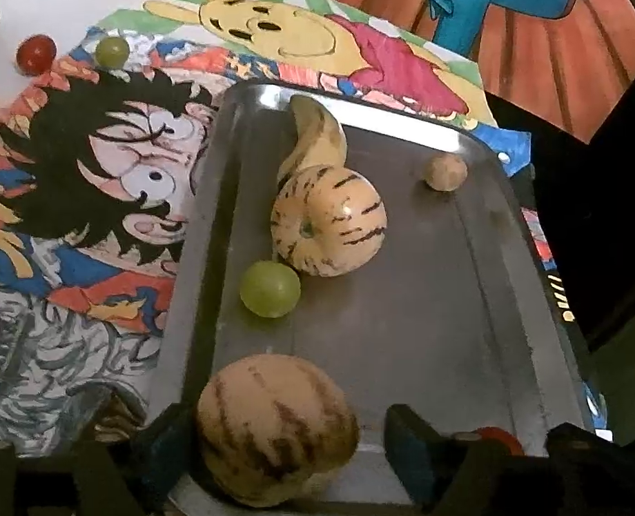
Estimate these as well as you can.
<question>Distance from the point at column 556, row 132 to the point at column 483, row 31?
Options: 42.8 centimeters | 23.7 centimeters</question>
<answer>23.7 centimeters</answer>
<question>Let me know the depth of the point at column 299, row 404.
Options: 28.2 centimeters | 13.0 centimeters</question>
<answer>13.0 centimeters</answer>
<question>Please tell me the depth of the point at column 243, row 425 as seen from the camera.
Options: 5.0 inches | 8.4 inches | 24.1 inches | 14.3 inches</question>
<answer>5.0 inches</answer>
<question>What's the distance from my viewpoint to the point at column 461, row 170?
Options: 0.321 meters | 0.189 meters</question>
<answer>0.321 meters</answer>
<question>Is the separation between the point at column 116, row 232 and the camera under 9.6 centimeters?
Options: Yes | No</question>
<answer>No</answer>
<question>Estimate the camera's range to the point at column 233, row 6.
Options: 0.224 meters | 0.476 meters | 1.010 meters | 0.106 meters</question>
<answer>0.476 meters</answer>
